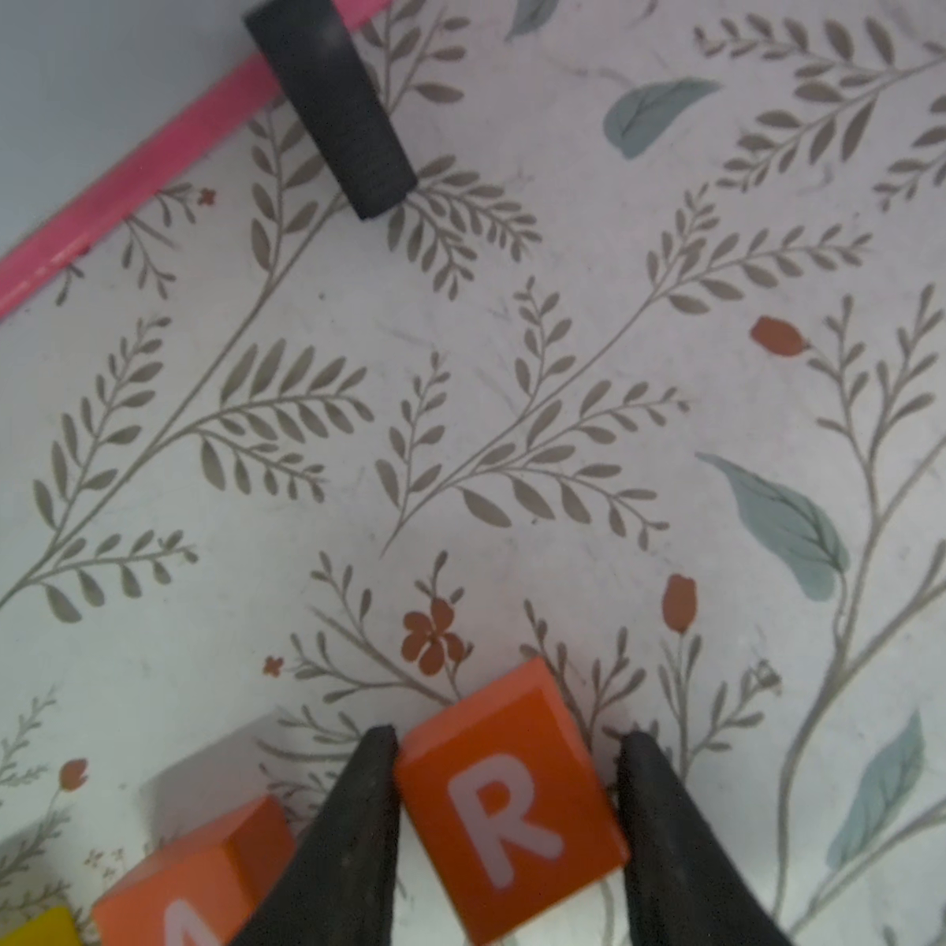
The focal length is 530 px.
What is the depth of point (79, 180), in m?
0.088
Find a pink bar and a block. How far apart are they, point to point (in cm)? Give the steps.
Pink bar: pixel (247, 90), depth: about 9.0 cm
Block: pixel (504, 796), depth: about 8.7 cm
Offset across the image: about 11.8 cm
Depth offset = 9.0 - 8.7 = 0.3 cm
Straight-line distance = sqrt(offset across the image^2 + depth offset^2) = sqrt(11.8^2 + 0.3^2) = 11.8 cm
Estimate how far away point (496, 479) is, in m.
0.105
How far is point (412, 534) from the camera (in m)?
0.106
